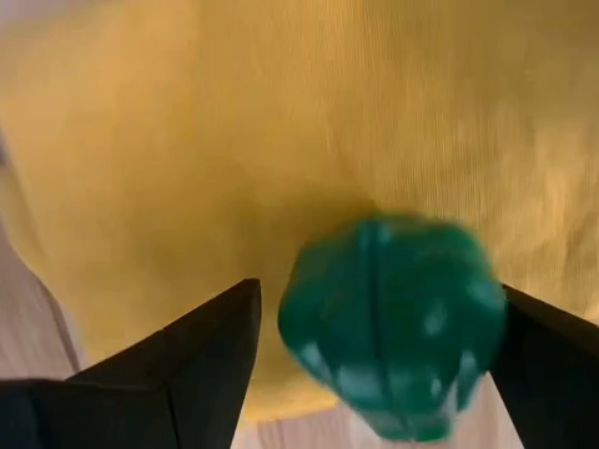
how far away is the dark green toy vegetable at pixel (389, 326) from the camera in this shot
In centimeters, please. Leave out the unit.
8

Note to self: check how much farther the spot at pixel (144, 329) is from the camera than the spot at pixel (547, 171). In centimeters, please. Leave out the unit.
2

How far does the yellow cloth at pixel (337, 139) lie from the point of view of this shot, in centimeters? Leave out the unit.
10

how far is the yellow cloth at pixel (337, 139) from the dark green toy vegetable at pixel (389, 326) in real life
In centimeters, please. Leave out the unit.
5

Guess how far the spot at pixel (569, 109) is from the lens. In centimeters, please. Leave out the unit.
9

Estimate how far from the lens the spot at pixel (212, 57) is. In centimeters, please. Leave out the unit.
10

What's the range from the camera to the spot at pixel (172, 29), in centimeters? Leave out the unit.
10

How far off is the spot at pixel (370, 329) from the spot at pixel (212, 57), in centimeters? Leave out the unit.
7

